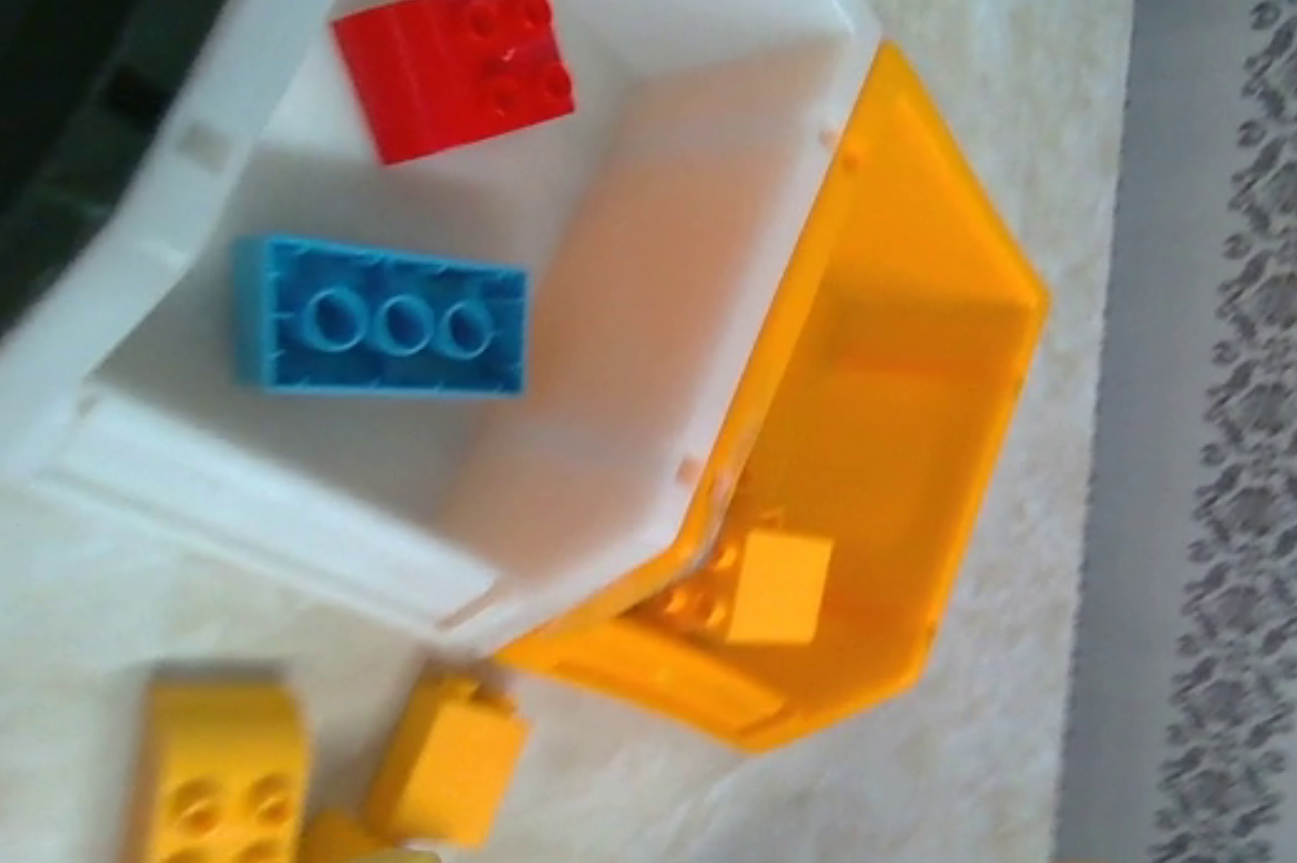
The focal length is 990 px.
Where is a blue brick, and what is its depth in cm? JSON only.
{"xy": [335, 315], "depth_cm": 21.3}
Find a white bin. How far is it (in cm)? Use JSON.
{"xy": [699, 215], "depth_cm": 24.5}
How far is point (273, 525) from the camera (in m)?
0.194
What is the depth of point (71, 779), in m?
0.210
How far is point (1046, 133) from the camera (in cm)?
46.0
